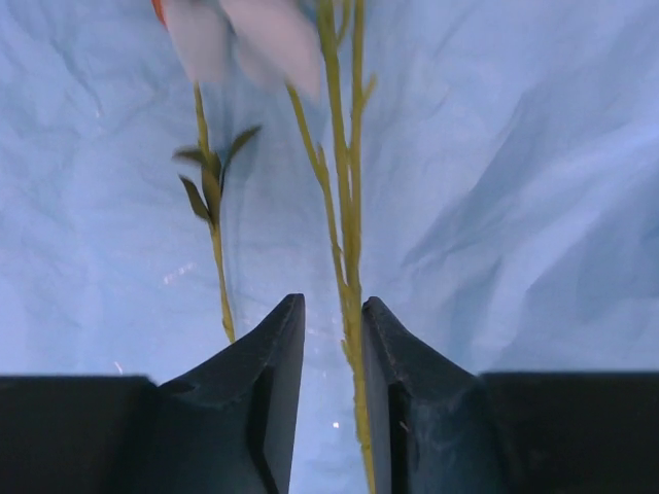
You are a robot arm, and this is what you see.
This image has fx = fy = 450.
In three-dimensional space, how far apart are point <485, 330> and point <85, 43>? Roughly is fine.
Point <85, 43> lies at a distance from point <485, 330> of about 21 cm.

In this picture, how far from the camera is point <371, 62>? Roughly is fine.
The camera is separated from point <371, 62> by 18 cm.

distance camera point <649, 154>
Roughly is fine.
The distance between the lens and point <649, 154> is 19 cm.

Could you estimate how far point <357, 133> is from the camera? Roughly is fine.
The camera sees point <357, 133> at a depth of 19 cm.

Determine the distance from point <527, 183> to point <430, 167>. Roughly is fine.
Measured point to point, point <527, 183> and point <430, 167> are 4 cm apart.

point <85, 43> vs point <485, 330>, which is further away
Between point <85, 43> and point <485, 330>, the greater distance from the camera belongs to point <485, 330>.

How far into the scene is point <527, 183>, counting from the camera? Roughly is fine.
Relative to the camera, point <527, 183> sits at a depth of 19 cm.

